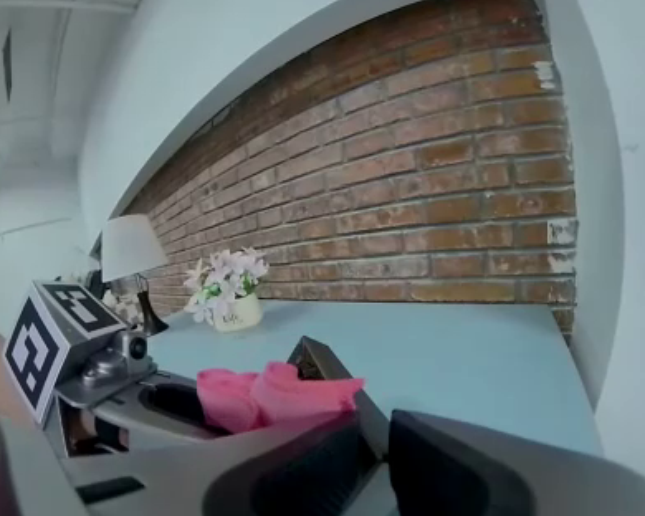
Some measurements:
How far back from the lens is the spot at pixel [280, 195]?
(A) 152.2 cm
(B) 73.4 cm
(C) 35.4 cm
(B) 73.4 cm
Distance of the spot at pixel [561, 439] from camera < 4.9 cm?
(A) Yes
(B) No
(B) No
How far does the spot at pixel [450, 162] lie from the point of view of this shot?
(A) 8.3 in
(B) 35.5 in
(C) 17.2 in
(C) 17.2 in
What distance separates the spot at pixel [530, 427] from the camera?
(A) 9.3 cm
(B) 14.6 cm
(B) 14.6 cm
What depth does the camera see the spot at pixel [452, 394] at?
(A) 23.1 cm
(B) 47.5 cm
(A) 23.1 cm
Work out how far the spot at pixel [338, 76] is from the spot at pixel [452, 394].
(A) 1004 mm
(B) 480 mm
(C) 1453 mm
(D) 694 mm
(D) 694 mm
